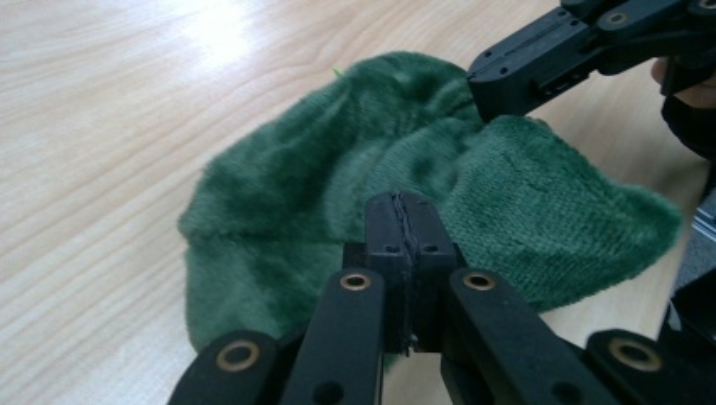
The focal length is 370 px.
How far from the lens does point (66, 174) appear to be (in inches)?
6.96

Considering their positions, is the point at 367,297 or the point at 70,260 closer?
the point at 367,297

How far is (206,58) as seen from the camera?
0.23m

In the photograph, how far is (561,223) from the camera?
0.364 feet

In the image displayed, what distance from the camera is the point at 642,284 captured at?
0.651 ft

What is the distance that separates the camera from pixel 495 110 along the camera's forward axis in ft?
0.45

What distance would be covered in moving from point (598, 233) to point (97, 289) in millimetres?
191

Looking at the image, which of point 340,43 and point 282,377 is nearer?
point 282,377

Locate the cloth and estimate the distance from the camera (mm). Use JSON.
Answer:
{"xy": [338, 184], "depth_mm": 144}

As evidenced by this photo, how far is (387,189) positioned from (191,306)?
72mm

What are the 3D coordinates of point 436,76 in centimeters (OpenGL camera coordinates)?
(3.7, 5.9, -17.1)

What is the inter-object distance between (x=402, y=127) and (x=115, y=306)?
143mm

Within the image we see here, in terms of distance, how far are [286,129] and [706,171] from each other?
29.1cm

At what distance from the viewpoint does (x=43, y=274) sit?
0.504 feet

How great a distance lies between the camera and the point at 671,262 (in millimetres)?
208

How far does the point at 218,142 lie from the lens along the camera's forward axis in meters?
0.20

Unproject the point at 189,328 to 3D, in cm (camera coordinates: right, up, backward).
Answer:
(-5.1, -3.8, -11.1)

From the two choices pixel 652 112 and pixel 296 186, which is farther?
pixel 652 112
